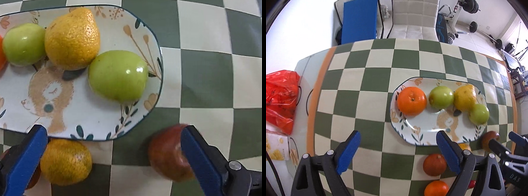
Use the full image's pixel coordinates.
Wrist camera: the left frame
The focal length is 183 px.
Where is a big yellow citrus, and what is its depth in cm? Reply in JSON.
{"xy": [72, 38], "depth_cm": 16.5}
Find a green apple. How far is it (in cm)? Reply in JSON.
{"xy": [23, 44], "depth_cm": 18.0}
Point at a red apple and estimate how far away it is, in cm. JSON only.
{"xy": [169, 155], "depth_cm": 15.5}
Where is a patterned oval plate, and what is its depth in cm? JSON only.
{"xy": [20, 110], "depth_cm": 21.3}
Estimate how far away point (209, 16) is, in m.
0.225
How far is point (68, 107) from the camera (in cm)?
21.1
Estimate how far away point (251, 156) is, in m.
0.189
